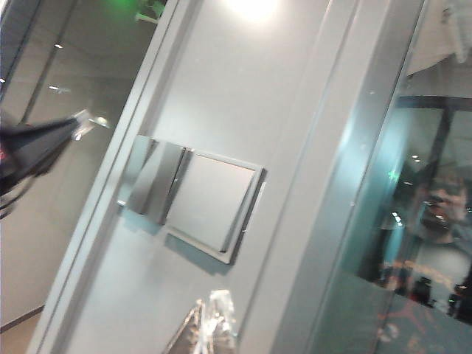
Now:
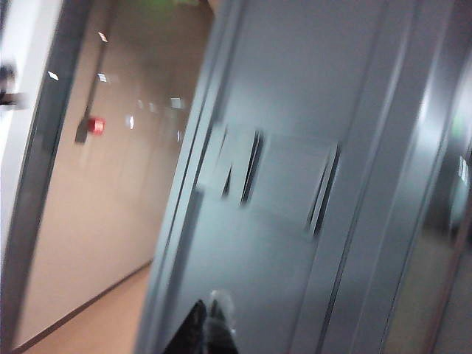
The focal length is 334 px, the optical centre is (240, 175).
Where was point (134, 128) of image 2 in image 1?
[80, 142]
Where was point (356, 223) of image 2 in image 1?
[272, 253]
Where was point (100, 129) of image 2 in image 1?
hidden
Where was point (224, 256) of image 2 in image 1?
[133, 283]
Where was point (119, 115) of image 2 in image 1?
hidden
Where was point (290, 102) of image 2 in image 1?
[220, 120]
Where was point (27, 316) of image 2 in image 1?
out of view
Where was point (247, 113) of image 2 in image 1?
[177, 128]
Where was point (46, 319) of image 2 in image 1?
out of view
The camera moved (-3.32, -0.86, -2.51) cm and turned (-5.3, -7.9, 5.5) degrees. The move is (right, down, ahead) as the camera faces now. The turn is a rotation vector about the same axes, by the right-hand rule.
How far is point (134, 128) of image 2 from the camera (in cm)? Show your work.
Match in image 1: (80, 142)
Lens distortion: small
Corrected for the turn = (80, 142) rotated by (5.3, 7.9, -5.5) degrees = (128, 126)
Parallax in x = 128 - 134 = -6 px, too small to triangulate
Depth ≈ 179.4 cm
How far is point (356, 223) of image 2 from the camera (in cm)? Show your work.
Match in image 1: (272, 253)
Lens distortion: small
Corrected for the turn = (272, 253) rotated by (5.3, 7.9, -5.5) degrees = (324, 217)
Parallax in x = 324 - 356 = -32 px
Pixels from centre = 324 - 240 = 84 px
Depth = (focal length * move right - pixels from centre * move ahead) / parallax = (334 * (-3.32) - 84 * (-2.51)) / (-32) = (-1108.88 - (-210.84)) / (-32) = -898.04 / (-32) = 28.1 cm
